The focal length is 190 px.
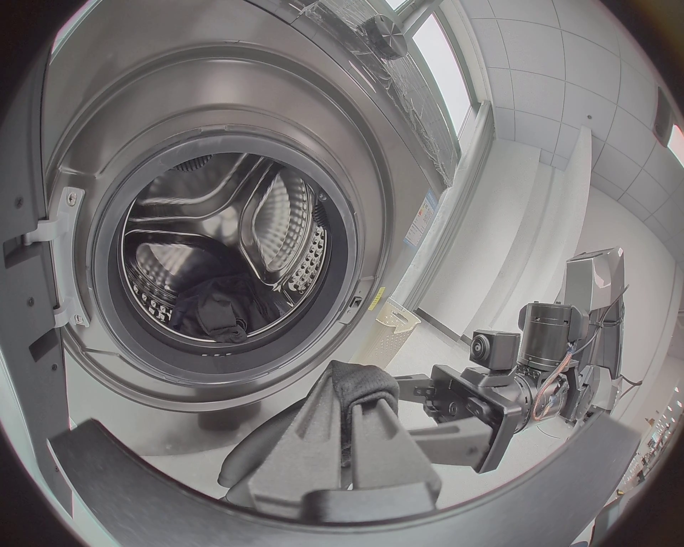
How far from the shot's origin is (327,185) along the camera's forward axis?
0.612ft

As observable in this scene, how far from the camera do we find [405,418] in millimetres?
653

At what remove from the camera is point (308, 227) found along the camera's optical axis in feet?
1.738

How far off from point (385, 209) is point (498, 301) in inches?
98.05

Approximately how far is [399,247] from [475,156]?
2267 millimetres

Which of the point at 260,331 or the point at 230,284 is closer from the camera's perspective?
the point at 260,331

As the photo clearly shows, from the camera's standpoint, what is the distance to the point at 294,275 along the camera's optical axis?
21.83 inches

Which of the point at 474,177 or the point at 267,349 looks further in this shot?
the point at 474,177

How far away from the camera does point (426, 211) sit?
33.3cm

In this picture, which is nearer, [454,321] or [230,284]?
[230,284]

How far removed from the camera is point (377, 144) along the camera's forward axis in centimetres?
19.3

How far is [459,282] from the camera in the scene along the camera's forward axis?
201.0 cm

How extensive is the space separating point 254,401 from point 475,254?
8.017 ft

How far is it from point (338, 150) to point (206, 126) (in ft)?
0.429

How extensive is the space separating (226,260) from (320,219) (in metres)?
0.307

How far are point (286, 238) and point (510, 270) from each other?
2.517 m

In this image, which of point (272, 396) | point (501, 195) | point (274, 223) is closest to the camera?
point (272, 396)

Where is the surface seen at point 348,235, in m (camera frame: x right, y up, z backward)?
(0.009, 0.049, -0.242)

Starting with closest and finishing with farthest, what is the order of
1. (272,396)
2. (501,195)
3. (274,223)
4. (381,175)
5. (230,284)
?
(381,175), (272,396), (230,284), (274,223), (501,195)

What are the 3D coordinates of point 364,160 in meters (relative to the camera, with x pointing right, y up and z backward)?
(0.027, 0.135, -0.201)

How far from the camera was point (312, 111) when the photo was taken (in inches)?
5.54

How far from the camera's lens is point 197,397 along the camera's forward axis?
0.203 meters

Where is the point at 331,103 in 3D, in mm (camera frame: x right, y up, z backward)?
(-10, 167, -143)
